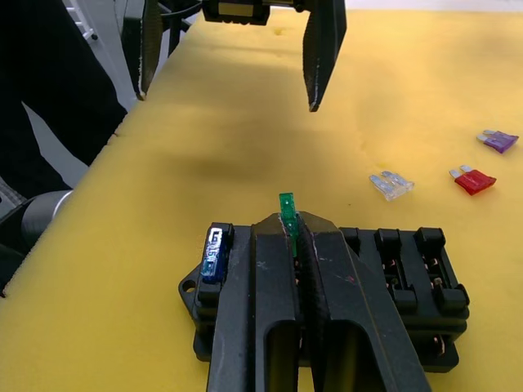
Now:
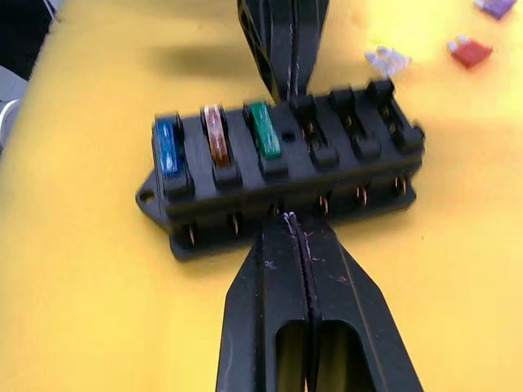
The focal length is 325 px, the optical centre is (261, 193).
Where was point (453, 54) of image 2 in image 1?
[456, 181]
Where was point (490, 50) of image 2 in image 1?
[494, 180]
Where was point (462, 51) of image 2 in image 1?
[466, 179]
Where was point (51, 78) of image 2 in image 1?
[98, 180]
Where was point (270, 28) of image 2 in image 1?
moved
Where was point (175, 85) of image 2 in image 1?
[197, 193]
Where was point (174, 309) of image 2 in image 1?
out of view
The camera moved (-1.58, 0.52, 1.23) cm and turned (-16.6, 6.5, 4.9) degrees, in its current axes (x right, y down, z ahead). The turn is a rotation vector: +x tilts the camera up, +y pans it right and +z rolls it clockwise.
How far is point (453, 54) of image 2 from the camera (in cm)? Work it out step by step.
Match in image 1: (456, 181)
Lens distortion: small
Without the rotation = (456, 181) rotated by (16.6, -6.5, -4.9) degrees = (413, 71)
Parallax in x = 413 − 453 = -40 px
Pixels from centre = 413 − 261 = 152 px
Depth = (focal length × move right − pixels from centre × move ahead) / parallax = (325 × (-1.58) − 152 × 1.23) / (-40) = (-513.5 − 186.96) / (-40) = -700.46 / (-40) = 17.5 cm
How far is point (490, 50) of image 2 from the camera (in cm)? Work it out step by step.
Match in image 1: (494, 180)
Lens distortion: small
Without the rotation = (494, 180) rotated by (16.6, -6.5, -4.9) degrees = (448, 68)
Parallax in x = 448 − 490 = -42 px
Pixels from centre = 448 − 261 = 187 px
Depth = (focal length × move right − pixels from centre × move ahead) / parallax = (325 × (-1.58) − 187 × 1.23) / (-42) = (-513.5 − 230.01) / (-42) = -743.51 / (-42) = 17.7 cm
